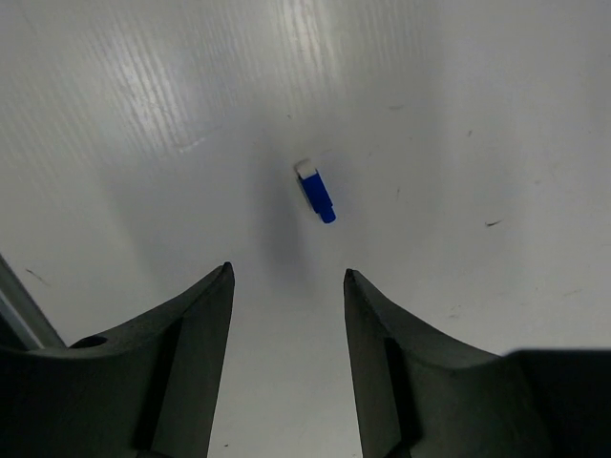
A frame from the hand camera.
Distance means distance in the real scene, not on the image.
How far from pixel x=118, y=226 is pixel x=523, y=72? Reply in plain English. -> The segment joining pixel x=523, y=72 and pixel x=118, y=226 has a length of 26.3 cm.
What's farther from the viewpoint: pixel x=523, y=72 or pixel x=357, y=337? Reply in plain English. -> For pixel x=523, y=72 versus pixel x=357, y=337, the deeper object is pixel x=523, y=72.
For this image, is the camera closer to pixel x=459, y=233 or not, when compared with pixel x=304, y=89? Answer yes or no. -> No
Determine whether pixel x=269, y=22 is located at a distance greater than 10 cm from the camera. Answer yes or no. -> Yes
